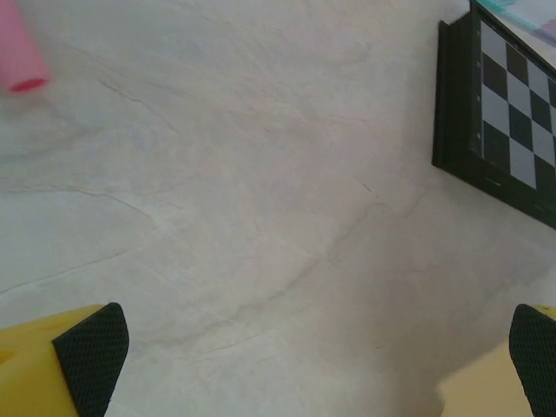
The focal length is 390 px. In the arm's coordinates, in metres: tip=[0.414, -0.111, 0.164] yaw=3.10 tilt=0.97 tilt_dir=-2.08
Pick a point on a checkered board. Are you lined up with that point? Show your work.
Checkered board: pixel (544, 136)
Where the gripper would land, going straight down: (163, 330)
Gap right in the picture: about 0.347 m
Gap up in the picture: about 0.188 m
Picture right, in the arm's axes = (cos(yaw), sin(yaw)) = (cos(3.10), sin(3.10)) = (-0.999, 0.042)
Picture up, in the arm's axes = (-sin(yaw), cos(yaw)) = (-0.042, -0.999)
Move = gap right * picture right + gap up * picture up = 0.347 * (-0.999, 0.042) + 0.188 * (-0.042, -0.999) = (-0.355, -0.173) m
Target = tip + move = (0.414, -0.111) + (-0.355, -0.173) = (0.059, -0.284) m
Length of the move = sqrt((-0.355)^2 + (-0.173)^2) = 0.395 m
Lined up (within 0.02 m)? 0.395 >= 0.02, so no
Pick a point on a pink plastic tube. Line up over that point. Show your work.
Pink plastic tube: pixel (25, 71)
Where the gripper would land, going straight down: (163, 330)
Gap right in the picture: about -0.085 m
Gap up in the picture: about 0.115 m
Picture right, in the arm's axes = (cos(yaw), sin(yaw)) = (cos(3.10), sin(3.10)) = (-0.999, 0.042)
Picture up, in the arm's axes = (-sin(yaw), cos(yaw)) = (-0.042, -0.999)
Move = gap right * picture right + gap up * picture up = -0.085 * (-0.999, 0.042) + 0.115 * (-0.042, -0.999) = (0.080, -0.118) m
Target = tip + move = (0.414, -0.111) + (0.080, -0.118) = (0.494, -0.229) m
Length of the move = sqrt(0.080^2 + (-0.118)^2) = 0.143 m
Lined up already (within 0.02 m)? 0.143 >= 0.02, so no
